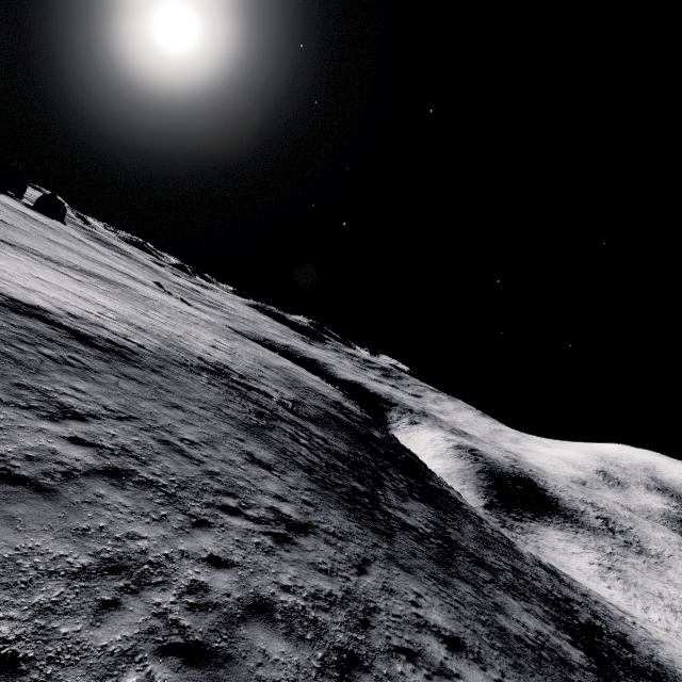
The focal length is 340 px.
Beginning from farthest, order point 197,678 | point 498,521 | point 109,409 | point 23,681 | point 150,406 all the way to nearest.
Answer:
point 498,521 → point 150,406 → point 109,409 → point 197,678 → point 23,681

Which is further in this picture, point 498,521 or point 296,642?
point 498,521

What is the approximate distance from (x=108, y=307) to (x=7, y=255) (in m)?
6.94

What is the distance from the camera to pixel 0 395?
25.1ft

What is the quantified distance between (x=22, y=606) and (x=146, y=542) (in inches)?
82.2

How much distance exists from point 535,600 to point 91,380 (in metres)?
24.8

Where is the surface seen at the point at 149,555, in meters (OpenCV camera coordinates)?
(-3.41, 3.83, 6.08)

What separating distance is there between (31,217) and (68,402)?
2382 inches

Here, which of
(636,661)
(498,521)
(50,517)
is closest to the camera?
(50,517)

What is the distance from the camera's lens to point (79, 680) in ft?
13.0

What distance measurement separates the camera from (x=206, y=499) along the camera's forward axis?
28.1ft

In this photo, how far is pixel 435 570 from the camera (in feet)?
45.5

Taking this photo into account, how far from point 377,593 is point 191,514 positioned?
5812mm

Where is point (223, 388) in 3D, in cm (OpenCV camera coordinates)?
(-608, 245, 1761)

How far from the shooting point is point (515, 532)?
62406 millimetres

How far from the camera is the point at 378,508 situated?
16016 millimetres

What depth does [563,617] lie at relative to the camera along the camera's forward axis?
19.9 m

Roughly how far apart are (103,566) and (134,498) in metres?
1.85

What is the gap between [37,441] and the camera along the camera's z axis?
6977 millimetres

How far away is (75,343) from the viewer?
12.4 meters

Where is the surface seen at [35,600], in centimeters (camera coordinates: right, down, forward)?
(-396, 336, 442)

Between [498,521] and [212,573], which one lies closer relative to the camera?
[212,573]

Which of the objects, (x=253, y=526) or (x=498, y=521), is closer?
(x=253, y=526)
